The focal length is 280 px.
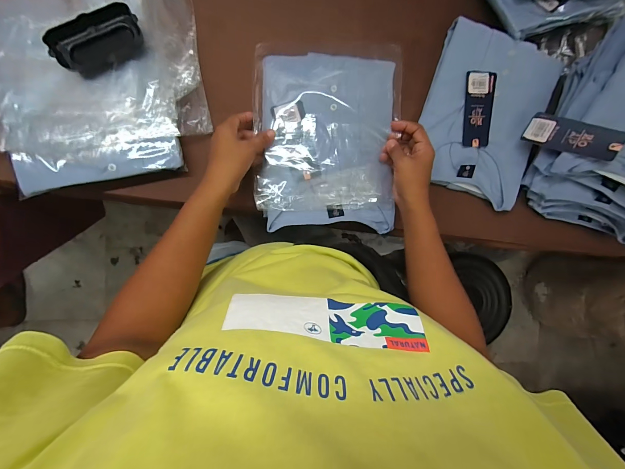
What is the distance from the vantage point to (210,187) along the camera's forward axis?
0.34 m

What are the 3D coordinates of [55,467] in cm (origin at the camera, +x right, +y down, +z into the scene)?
(-10.9, 9.9, 12.0)

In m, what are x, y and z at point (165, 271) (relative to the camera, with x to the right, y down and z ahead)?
(-0.165, 0.042, 0.317)

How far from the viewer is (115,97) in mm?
392

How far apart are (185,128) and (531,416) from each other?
0.49 meters

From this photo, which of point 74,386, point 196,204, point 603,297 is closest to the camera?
point 74,386

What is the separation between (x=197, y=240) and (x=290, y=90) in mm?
263

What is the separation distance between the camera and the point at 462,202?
570 millimetres

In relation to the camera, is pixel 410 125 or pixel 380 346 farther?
pixel 410 125

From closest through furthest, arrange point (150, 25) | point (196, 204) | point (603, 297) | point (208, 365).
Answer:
point (208, 365) → point (196, 204) → point (150, 25) → point (603, 297)

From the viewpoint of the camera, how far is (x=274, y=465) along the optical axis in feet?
0.42

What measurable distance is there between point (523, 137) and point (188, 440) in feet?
1.98

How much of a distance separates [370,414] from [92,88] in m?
0.51

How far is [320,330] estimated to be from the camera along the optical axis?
0.670 feet

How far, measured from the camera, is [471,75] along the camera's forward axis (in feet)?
1.57

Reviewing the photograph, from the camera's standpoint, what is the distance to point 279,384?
6.36 inches

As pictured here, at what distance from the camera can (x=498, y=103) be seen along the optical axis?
486mm

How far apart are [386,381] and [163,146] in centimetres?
41.8

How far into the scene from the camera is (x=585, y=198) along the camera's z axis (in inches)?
19.30

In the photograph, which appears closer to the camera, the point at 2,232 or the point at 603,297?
the point at 2,232

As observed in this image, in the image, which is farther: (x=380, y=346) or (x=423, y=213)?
(x=423, y=213)

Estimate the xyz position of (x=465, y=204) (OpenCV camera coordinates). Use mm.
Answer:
(307, -60, 565)

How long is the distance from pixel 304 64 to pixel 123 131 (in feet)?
0.93
